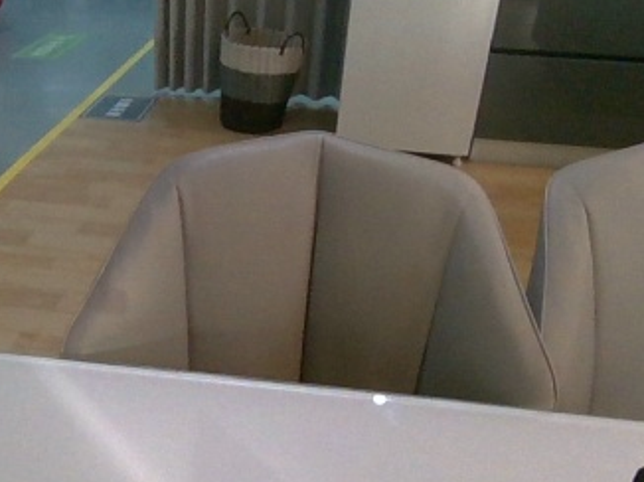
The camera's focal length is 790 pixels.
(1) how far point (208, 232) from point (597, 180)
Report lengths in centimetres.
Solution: Around 41.1 cm, point to point.
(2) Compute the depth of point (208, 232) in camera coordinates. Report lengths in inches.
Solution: Roughly 31.2 in.
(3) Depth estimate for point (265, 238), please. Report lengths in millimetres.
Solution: 800 mm.
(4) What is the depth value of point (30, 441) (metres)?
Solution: Looks like 0.634 m.
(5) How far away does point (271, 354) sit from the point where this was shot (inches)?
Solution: Its depth is about 32.6 in.
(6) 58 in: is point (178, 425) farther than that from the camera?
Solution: no
